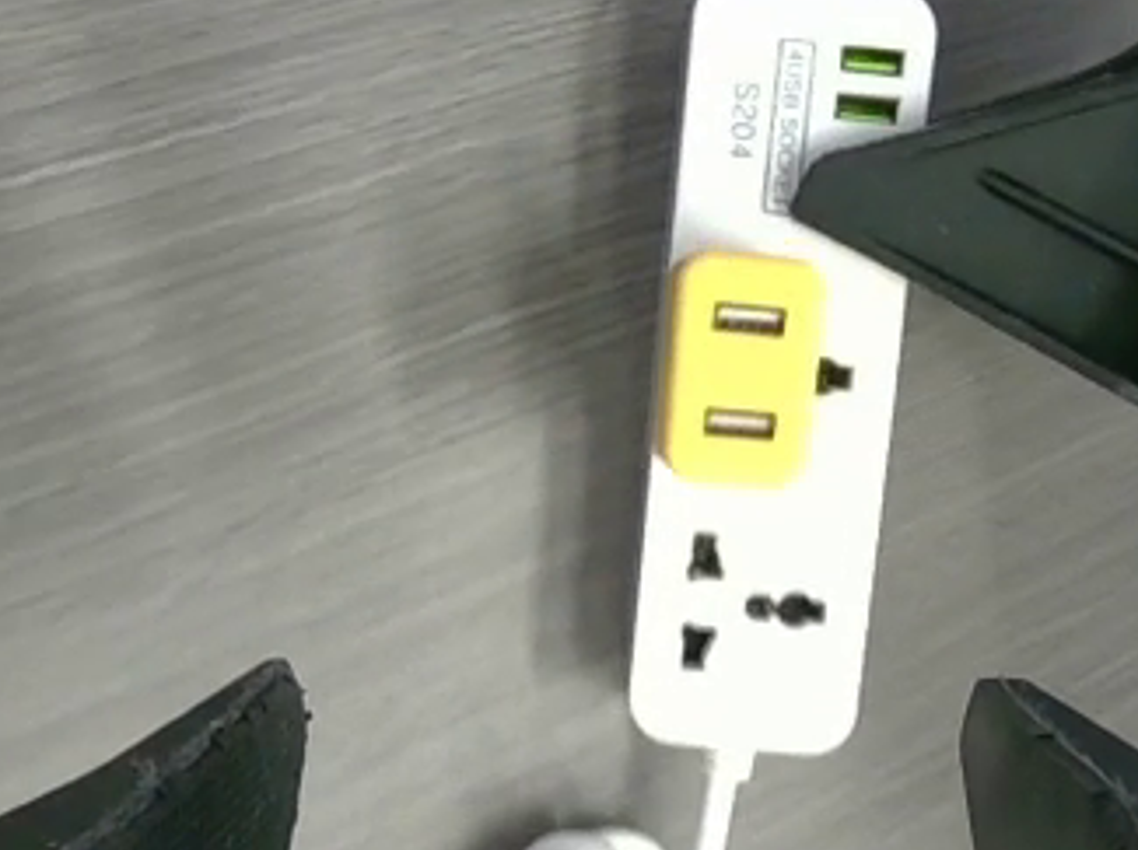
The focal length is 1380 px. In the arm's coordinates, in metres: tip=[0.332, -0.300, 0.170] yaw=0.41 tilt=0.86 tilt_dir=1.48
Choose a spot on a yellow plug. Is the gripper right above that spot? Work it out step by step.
Yellow plug: at (747, 313)
Where the gripper would land: (287, 527)
Error right in the image ≈ 0.061 m
Error up in the image ≈ 0.042 m
Image right, in the arm's axes = (cos(yaw), sin(yaw)) = (cos(0.41), sin(0.41)) = (0.917, 0.399)
Image up, in the arm's axes = (-sin(yaw), cos(yaw)) = (-0.399, 0.917)
Move = error right × image right + error up × image up = 0.061 × (0.917, 0.399) + 0.042 × (-0.399, 0.917) = (0.039, 0.063) m
New position = tip + move = (0.332, -0.300) + (0.039, 0.063) = (0.371, -0.237) m
Length of the move = √(0.039² + 0.063²) = 0.074 m
Lined up (within 0.02 m)? 0.074 ≥ 0.02, so no
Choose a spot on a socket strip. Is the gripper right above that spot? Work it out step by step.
Socket strip: at (807, 68)
Where the gripper would land: (287, 527)
Error right in the image ≈ 0.093 m
Error up in the image ≈ 0.091 m
Image right, in the arm's axes = (cos(yaw), sin(yaw)) = (cos(0.41), sin(0.41)) = (0.917, 0.399)
Image up, in the arm's axes = (-sin(yaw), cos(yaw)) = (-0.399, 0.917)
Move = error right × image right + error up × image up = 0.093 × (0.917, 0.399) + 0.091 × (-0.399, 0.917) = (0.049, 0.121) m
New position = tip + move = (0.332, -0.300) + (0.049, 0.121) = (0.381, -0.179) m
Length of the move = √(0.049² + 0.121²) = 0.131 m
Lined up (within 0.02 m)? 0.131 ≥ 0.02, so no
